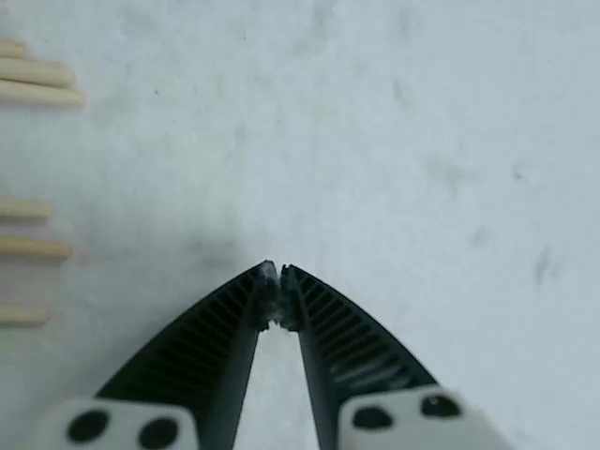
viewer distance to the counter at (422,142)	16.0 cm
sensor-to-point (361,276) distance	15.0 cm
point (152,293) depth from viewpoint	12.9 cm
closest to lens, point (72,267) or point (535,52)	point (72,267)
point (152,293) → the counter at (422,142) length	10.9 cm
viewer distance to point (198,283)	13.3 cm
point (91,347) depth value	12.5 cm
